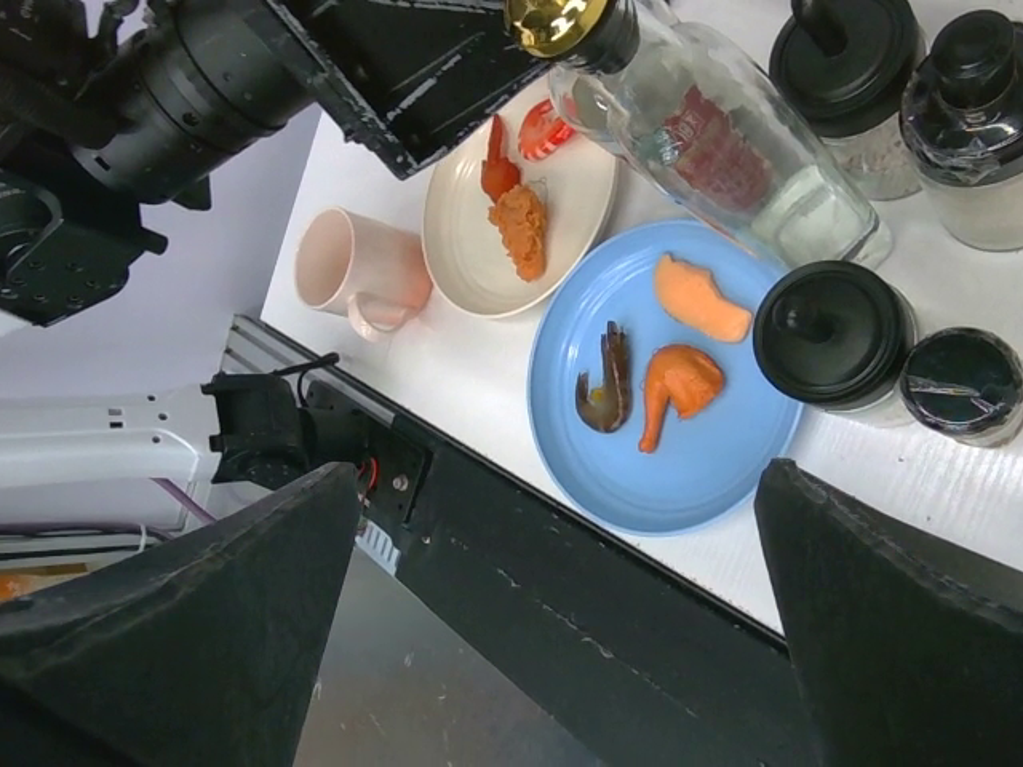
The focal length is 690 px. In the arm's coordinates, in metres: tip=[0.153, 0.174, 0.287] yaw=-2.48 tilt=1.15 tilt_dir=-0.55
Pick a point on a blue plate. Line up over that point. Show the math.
Blue plate: at (686, 470)
Where the gripper would land: (887, 483)
Gap right in the image ≈ -0.115 m
Gap up in the image ≈ 0.008 m
Image right, in the arm's axes = (cos(yaw), sin(yaw)) = (cos(-2.48), sin(-2.48)) = (-0.789, -0.614)
Image up, in the arm's axes = (-sin(yaw), cos(yaw)) = (0.614, -0.789)
Move = gap right × image right + gap up × image up = -0.115 × (-0.789, -0.614) + 0.008 × (0.614, -0.789) = (0.096, 0.064) m
New position = tip + move = (0.153, 0.174) + (0.096, 0.064) = (0.249, 0.238) m
Length of the move = √(0.096² + 0.064²) = 0.115 m
Lined up already (within 0.02 m)? 0.115 ≥ 0.02, so no
